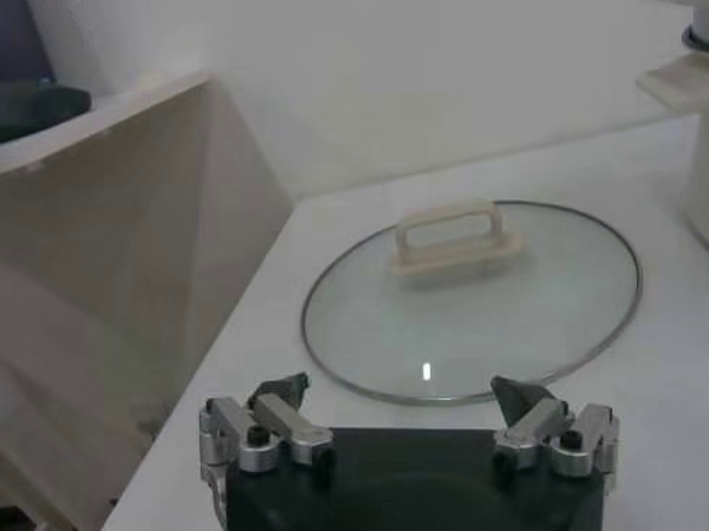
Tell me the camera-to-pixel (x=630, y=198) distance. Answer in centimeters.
Approximately 43 cm.

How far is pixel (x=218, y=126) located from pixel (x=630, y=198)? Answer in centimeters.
~52 cm

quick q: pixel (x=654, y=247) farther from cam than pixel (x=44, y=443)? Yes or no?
No.

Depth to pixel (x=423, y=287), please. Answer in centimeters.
It's roughly 40 cm from the lens.

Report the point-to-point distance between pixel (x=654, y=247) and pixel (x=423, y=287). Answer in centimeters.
19 cm or so.

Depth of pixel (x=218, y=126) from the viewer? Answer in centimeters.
Maybe 67 cm.

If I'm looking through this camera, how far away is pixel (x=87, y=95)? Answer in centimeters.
I'd say 46 cm.

